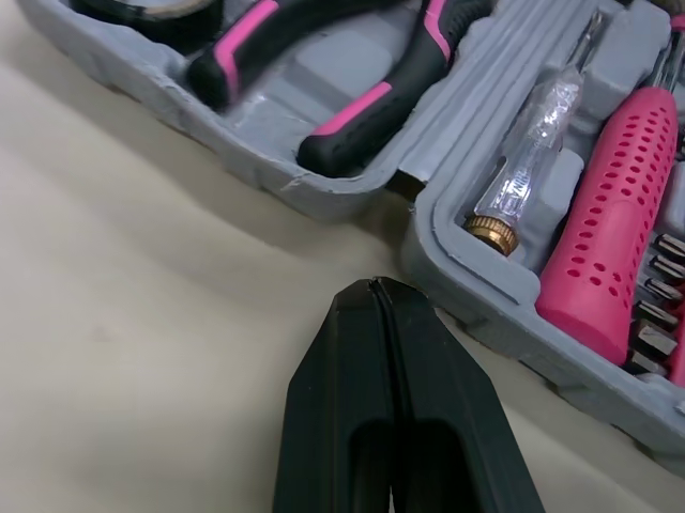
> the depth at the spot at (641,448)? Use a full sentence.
Measured from the camera, the spot at (641,448) is 10.4 cm away.
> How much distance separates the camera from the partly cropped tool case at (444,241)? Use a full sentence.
By my estimate, the partly cropped tool case at (444,241) is 9.4 cm from the camera.
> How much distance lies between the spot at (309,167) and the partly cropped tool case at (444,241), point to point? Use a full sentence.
The distance of the spot at (309,167) from the partly cropped tool case at (444,241) is about 3.8 cm.
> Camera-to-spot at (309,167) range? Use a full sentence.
Along the camera's viewing axis, the spot at (309,167) is 10.5 cm out.
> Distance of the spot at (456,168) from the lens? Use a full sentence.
The spot at (456,168) is at a depth of 10.8 cm.
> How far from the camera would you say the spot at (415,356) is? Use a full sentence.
The camera depth at the spot at (415,356) is 6.4 cm.
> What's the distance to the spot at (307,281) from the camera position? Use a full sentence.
The camera sees the spot at (307,281) at a depth of 10.8 cm.
